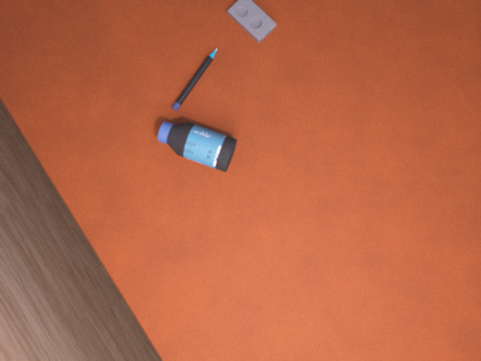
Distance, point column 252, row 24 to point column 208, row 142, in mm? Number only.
206
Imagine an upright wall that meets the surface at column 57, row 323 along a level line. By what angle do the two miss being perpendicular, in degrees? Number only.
90
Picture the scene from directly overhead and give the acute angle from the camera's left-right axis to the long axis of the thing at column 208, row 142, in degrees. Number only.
20
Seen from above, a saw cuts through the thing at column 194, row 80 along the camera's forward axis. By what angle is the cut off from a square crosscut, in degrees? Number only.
56
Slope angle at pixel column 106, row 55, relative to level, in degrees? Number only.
0
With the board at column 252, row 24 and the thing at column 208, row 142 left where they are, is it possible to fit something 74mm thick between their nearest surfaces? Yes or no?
Yes
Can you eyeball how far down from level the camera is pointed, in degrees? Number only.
84
